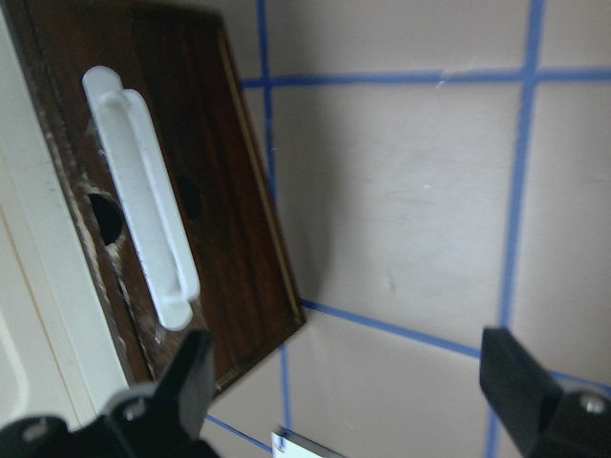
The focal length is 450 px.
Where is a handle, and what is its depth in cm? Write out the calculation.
Pixel: (119, 110)
Edges: (105, 67), (187, 323)
Apparent span = sqrt((187 - 105)**2 + (323 - 67)**2) = 269 px
Actual span ~ 20.7 cm
Distance from the camera = focal length * actual span / apparent span = 450 * 20.7 / 269 = 34.6 cm
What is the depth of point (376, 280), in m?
0.436
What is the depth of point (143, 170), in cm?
34.1
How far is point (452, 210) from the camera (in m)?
0.376
